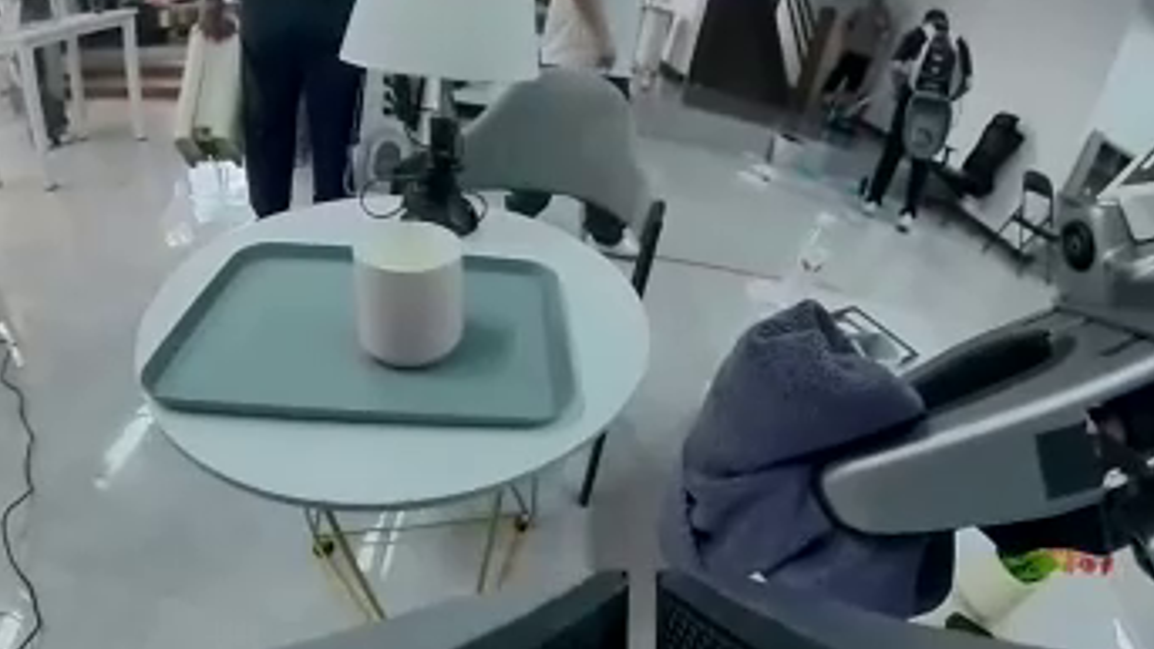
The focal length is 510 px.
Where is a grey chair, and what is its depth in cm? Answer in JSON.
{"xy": [560, 139], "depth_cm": 102.1}
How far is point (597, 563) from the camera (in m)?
0.973
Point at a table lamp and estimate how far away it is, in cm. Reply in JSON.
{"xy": [445, 11], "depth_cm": 40.4}
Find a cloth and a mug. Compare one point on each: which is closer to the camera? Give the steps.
Cloth: at (788, 448), depth ≈ 14.6 cm
Mug: at (408, 297), depth ≈ 34.5 cm
Depths: 14.6 < 34.5
Closer: cloth
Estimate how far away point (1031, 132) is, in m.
3.545
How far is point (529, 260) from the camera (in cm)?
54.5
